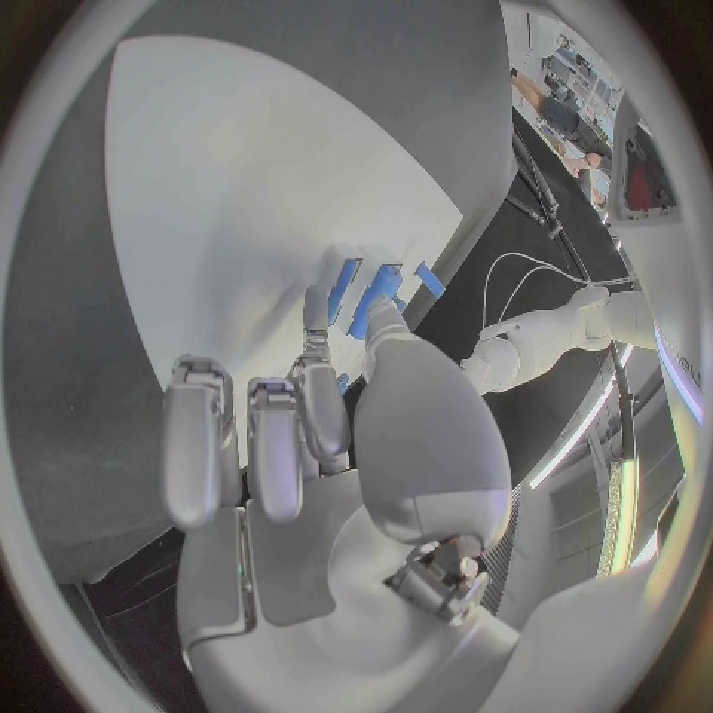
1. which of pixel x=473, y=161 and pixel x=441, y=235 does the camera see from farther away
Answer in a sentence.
Comparing how far pixel x=473, y=161 and pixel x=441, y=235 are from the camera, the farther is pixel x=441, y=235.
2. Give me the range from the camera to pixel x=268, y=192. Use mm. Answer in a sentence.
The distance between the camera and pixel x=268, y=192 comes out to 69 mm.
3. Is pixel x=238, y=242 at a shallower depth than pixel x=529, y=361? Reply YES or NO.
YES
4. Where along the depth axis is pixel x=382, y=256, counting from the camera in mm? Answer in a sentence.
From the viewpoint of this photo, pixel x=382, y=256 is 158 mm away.
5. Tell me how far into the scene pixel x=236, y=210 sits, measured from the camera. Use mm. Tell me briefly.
In camera coordinates, pixel x=236, y=210 has a depth of 64 mm.
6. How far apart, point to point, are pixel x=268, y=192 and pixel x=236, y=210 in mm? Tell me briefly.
The 3D distance between pixel x=268, y=192 and pixel x=236, y=210 comes to 14 mm.
